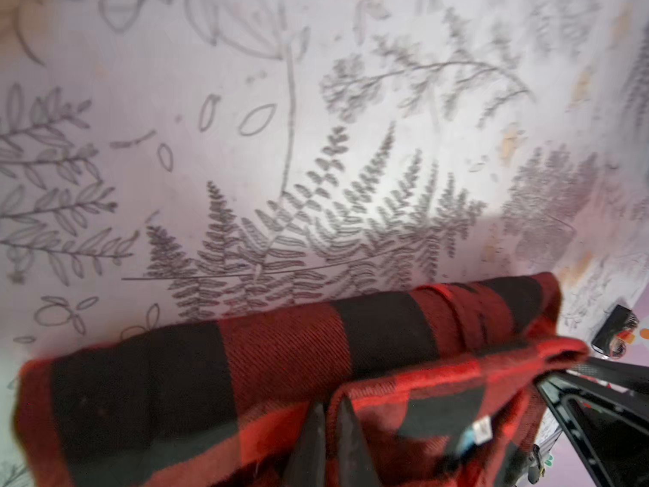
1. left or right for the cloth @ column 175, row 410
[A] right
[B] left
B
